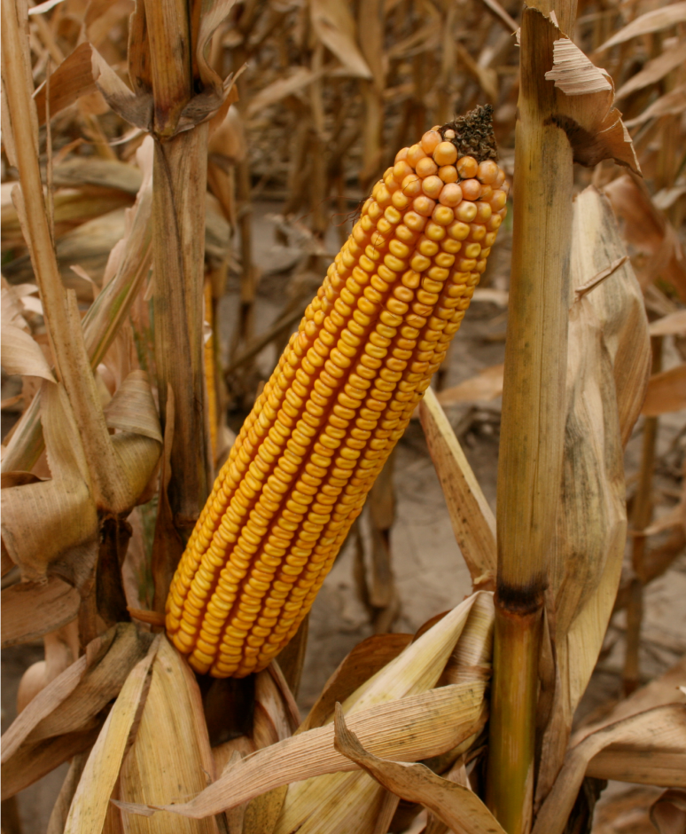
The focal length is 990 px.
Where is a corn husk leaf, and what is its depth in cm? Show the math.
Location: (590, 462)
Edges: (541, 795), (608, 205)
Apparent span = √((608 - 541)² + (795 - 205)²) = 594 px
Real span ≈ 22.4 cm
Depth = focal length × real span / apparent span = 990 × 22.4 / 594 = 37.3 cm
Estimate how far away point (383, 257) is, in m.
0.290
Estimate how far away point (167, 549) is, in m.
0.391
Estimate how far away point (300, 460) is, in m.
0.327
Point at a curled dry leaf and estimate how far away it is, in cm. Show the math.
Location: (372, 724)
Edges: (183, 814), (489, 639)
Apparent span = √((489 - 183)² + (814 - 639)²) = 353 px
Real span ≈ 11.5 cm
Depth = focal length × real span / apparent span = 990 × 11.5 / 353 = 32.3 cm
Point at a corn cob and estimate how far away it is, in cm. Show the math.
Location: (339, 399)
Edges: (198, 670), (490, 111)
Apparent span = √((490 - 198)² + (670 - 111)²) = 631 px
Real span ≈ 20.1 cm
Depth = focal length × real span / apparent span = 990 × 20.1 / 631 = 31.5 cm
